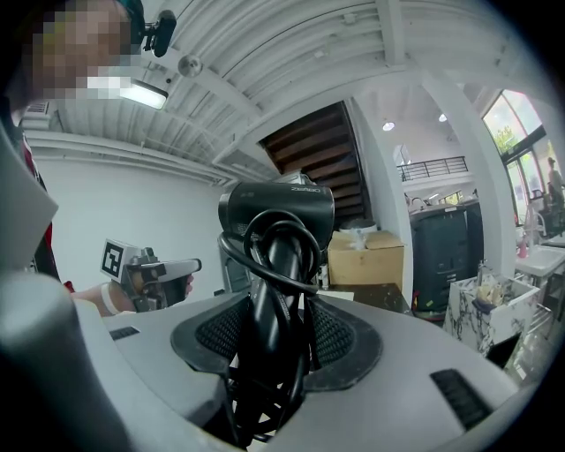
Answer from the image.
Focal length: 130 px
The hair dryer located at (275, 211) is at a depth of 0.1 m.
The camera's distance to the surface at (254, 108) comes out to 1.3 m.
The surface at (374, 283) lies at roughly 0.8 m from the camera.
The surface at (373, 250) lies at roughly 0.8 m from the camera.
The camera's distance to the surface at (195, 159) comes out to 2.1 m.
